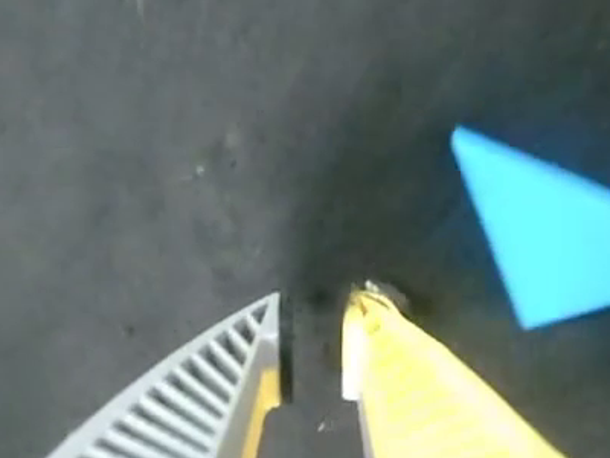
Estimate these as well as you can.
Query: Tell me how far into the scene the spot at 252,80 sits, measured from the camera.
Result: I'd say 119 millimetres.
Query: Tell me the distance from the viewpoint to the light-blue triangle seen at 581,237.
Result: The light-blue triangle seen at 581,237 sits about 116 millimetres away.
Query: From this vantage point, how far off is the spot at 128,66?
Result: About 122 millimetres.
